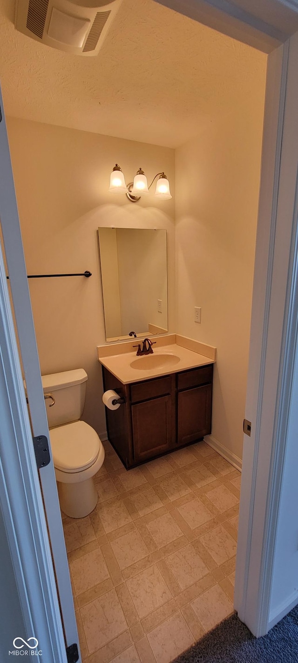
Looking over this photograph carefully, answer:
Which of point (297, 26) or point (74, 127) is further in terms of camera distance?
point (74, 127)

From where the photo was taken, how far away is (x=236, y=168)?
1.72 m

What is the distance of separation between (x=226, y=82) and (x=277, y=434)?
1716mm

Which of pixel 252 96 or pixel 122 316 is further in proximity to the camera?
pixel 122 316

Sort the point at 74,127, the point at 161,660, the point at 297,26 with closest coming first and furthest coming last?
the point at 297,26, the point at 161,660, the point at 74,127

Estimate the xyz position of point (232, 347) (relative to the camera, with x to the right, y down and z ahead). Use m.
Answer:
(0.60, 0.12, 1.96)

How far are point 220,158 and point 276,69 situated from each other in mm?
1158

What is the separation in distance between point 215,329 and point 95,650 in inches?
71.1

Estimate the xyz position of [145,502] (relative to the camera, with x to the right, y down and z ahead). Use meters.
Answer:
(-0.02, 1.14, 1.80)

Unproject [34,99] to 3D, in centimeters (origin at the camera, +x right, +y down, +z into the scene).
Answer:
(-64, -129, 150)

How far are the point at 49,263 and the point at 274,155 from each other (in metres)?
1.59

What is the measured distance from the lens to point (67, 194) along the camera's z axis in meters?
1.93

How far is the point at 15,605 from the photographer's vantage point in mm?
585

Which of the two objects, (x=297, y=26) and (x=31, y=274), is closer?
(x=297, y=26)

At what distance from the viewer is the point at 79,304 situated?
6.90 ft

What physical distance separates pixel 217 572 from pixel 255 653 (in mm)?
325

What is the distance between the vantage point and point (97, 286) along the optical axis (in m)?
2.15

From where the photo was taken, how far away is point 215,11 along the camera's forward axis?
62 centimetres

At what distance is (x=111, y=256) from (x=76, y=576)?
2.01 metres

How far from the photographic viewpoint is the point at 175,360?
7.41 ft

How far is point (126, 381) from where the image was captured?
1.81 meters

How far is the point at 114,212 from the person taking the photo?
2107 millimetres

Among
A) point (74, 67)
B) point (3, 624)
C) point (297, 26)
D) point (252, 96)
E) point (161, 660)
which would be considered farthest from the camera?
point (252, 96)
